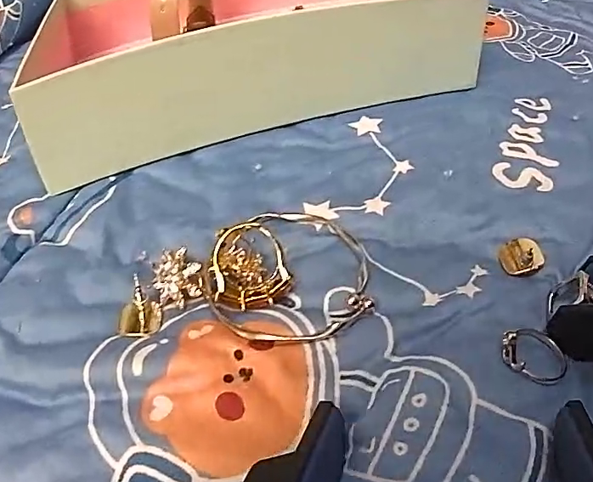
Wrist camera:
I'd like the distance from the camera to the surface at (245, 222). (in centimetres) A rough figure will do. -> About 17 cm.
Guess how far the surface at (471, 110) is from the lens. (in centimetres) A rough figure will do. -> About 21 cm from the camera.
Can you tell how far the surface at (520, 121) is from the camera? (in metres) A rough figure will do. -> It's 0.21 m away.
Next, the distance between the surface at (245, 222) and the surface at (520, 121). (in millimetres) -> That's roughly 124 mm.
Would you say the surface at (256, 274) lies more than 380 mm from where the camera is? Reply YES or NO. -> NO
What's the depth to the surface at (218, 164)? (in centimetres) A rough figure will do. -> Depth: 20 cm.
